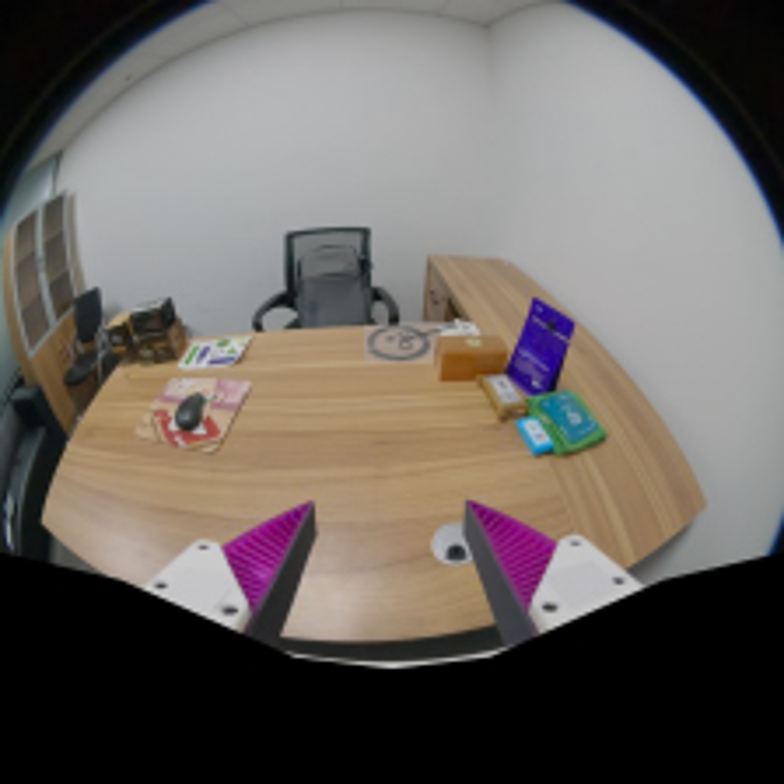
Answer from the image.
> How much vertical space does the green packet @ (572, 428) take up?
3.5 cm
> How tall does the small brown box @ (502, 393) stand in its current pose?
3.5 cm
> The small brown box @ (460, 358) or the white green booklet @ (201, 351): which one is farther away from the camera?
the white green booklet
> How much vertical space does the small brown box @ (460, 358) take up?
7.9 cm
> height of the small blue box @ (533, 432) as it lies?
2.2 cm
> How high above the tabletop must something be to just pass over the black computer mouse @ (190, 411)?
3.9 cm
